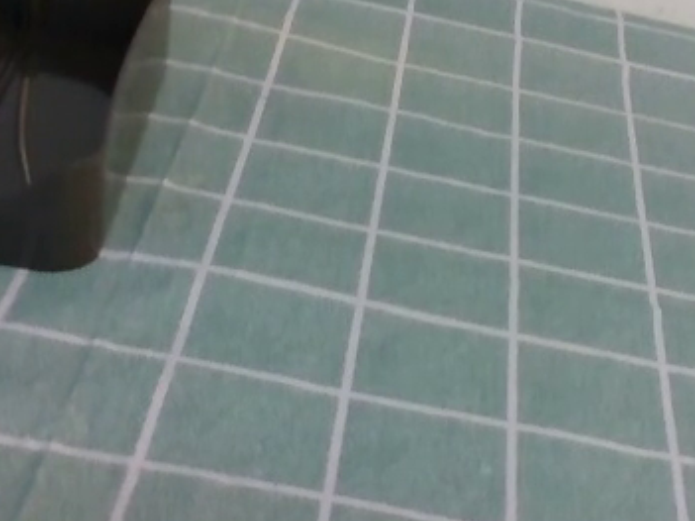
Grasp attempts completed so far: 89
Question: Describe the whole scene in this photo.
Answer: A green, cloth-like surface with a grid of pale lines fills most of the view. A dark, smooth object with a rounded edge sits in the upper left corner, and a small strip of something pale shows at the top right.

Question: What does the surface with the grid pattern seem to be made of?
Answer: It seems to be made of soft fabric, like a tablecloth or sheet.

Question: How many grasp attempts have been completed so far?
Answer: So far, 89 grasp attempts have been completed.

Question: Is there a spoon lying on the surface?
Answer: No, there is no spoon in view.

Question: the depth at the spot @ (72, 74)?
Answer: ~440 mm.

